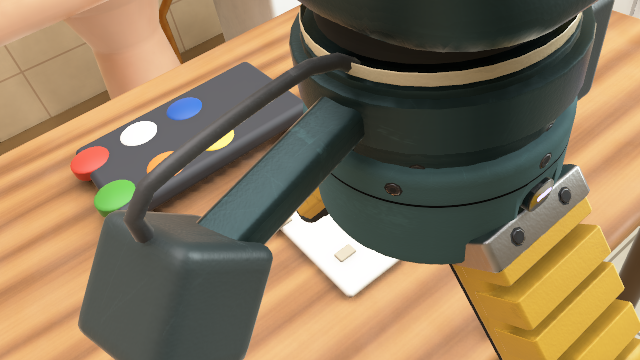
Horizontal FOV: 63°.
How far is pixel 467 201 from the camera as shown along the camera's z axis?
0.119 metres

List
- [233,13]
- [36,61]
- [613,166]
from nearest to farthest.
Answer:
[613,166], [233,13], [36,61]

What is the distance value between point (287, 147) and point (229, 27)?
5.653ft

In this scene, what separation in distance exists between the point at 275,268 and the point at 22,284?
24.7cm

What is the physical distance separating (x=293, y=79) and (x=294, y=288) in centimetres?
38.0

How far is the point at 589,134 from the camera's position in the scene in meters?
0.535

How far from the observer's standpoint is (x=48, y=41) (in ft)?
6.283

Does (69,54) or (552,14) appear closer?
(552,14)

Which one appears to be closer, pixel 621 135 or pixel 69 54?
pixel 621 135

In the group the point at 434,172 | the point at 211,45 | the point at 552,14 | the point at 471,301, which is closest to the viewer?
the point at 552,14

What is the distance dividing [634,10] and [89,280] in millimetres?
1777

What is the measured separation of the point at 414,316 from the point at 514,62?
13.83 inches

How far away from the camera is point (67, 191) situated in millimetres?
590

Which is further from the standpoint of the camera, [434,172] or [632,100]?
[632,100]

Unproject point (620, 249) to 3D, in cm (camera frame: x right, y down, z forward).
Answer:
(79.5, 18.4, 139.6)

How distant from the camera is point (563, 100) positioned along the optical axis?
0.109 m

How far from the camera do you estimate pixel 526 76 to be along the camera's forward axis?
0.102 m

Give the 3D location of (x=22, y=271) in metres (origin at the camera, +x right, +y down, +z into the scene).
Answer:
(-0.291, 0.090, 0.516)

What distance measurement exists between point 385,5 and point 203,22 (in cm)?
231.9

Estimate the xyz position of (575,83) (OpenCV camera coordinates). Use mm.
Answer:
(53, -20, 110)

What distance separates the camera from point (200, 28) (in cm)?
226.2

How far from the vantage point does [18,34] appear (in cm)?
97.3

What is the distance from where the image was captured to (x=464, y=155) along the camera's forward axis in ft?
0.371
